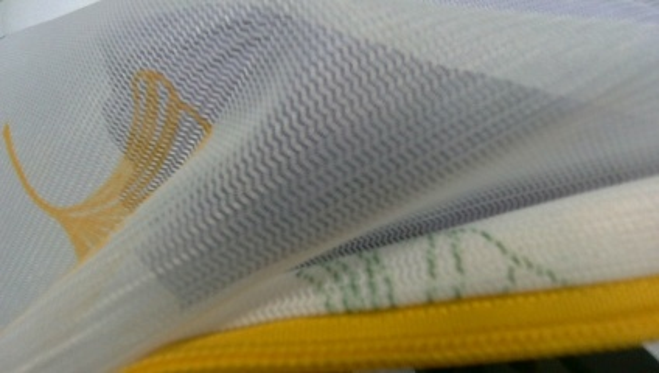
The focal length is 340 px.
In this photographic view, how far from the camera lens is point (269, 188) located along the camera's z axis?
2.67 inches

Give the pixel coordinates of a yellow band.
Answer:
[434,333]

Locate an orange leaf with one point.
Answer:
[123,170]
